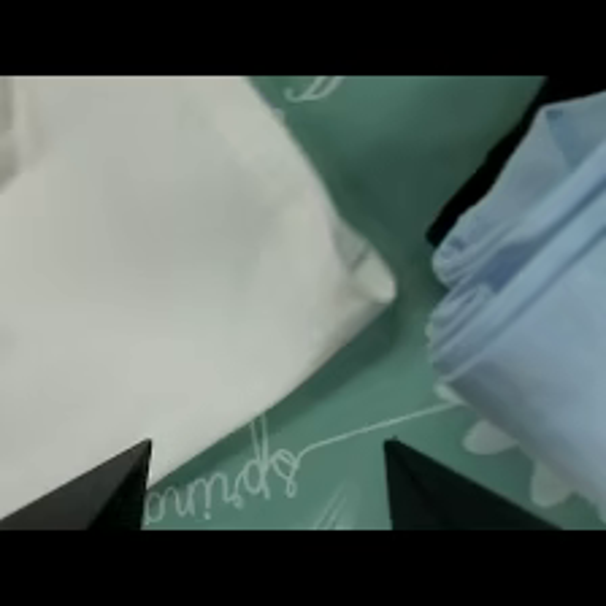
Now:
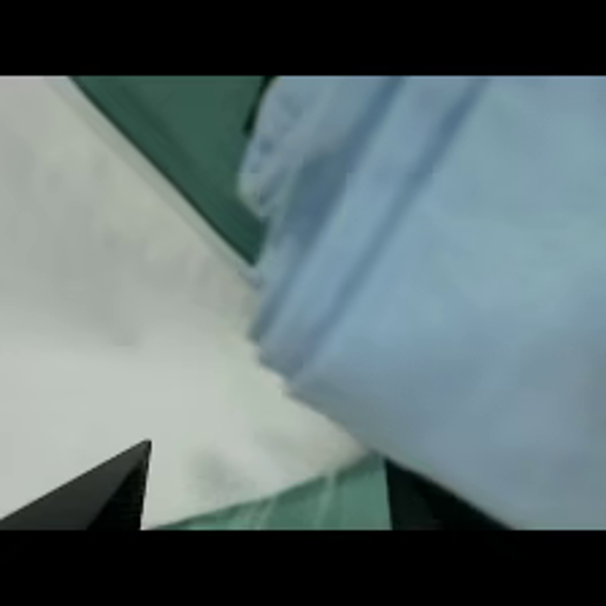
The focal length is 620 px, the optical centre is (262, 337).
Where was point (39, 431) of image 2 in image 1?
hidden
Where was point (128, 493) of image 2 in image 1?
on the gripper
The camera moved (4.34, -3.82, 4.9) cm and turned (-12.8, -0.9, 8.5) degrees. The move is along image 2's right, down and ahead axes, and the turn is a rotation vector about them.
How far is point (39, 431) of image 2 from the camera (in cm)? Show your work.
In image 1: hidden, so can't triangulate
Estimated depth: about 25.6 cm
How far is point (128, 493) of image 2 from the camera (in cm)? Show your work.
In image 1: it moves with the camera, so can't triangulate
Estimated depth: about 16.9 cm
